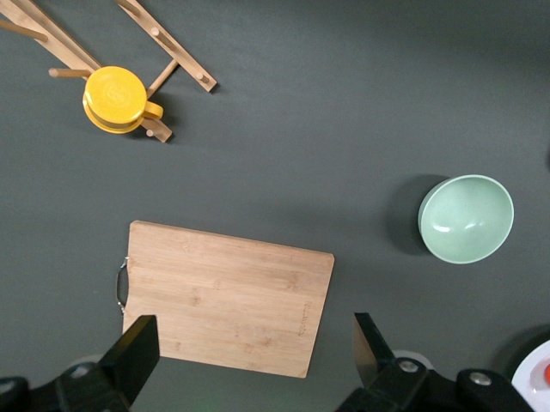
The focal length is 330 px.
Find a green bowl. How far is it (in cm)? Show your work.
Location: (467, 212)
Opposite edges: (456, 178), (477, 260)
Apparent size = sqrt((477 - 456)^2 + (260 - 178)^2) = 85 px
Physical size: about 12.8 cm
Distance from the camera = focal length * physical size / apparent size = 330 * 12.8 / 85 = 49.7 cm
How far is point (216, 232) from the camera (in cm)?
54.2
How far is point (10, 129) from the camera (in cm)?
50.2
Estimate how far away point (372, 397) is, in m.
0.084
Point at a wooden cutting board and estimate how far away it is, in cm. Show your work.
Location: (235, 302)
Opposite edges: (129, 284), (320, 317)
Apparent size = sqrt((320 - 129)^2 + (317 - 284)^2) = 194 px
Physical size: about 32.4 cm
Distance from the camera = focal length * physical size / apparent size = 330 * 32.4 / 194 = 55.1 cm
